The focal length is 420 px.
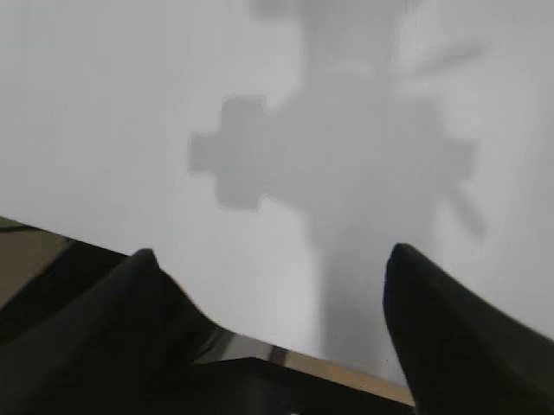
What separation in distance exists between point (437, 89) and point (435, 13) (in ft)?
0.097

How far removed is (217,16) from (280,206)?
0.296 feet

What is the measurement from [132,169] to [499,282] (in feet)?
0.595

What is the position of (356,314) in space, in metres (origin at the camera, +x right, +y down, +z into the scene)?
(0.038, 0.060, 0.208)

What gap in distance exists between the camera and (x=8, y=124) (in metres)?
0.226

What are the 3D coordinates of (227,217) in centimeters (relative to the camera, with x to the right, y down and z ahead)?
(-2.6, 1.3, 21.1)

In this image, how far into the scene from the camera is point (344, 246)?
0.661ft

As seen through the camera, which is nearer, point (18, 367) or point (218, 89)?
point (18, 367)

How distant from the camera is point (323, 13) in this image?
179 millimetres

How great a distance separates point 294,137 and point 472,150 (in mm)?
76

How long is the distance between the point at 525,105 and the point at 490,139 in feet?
0.060

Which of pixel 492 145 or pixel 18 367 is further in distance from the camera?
pixel 492 145

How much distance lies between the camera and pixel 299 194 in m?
0.200

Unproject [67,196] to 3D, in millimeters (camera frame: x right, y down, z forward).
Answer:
(-113, 3, 228)

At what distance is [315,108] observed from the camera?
0.619ft

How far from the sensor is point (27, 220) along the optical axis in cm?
23.7

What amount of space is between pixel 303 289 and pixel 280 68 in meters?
0.106

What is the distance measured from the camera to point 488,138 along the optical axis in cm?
17.7

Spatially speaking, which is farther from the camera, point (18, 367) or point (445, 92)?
point (445, 92)

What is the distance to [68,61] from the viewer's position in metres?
0.210

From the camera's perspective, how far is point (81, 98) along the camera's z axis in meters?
0.213
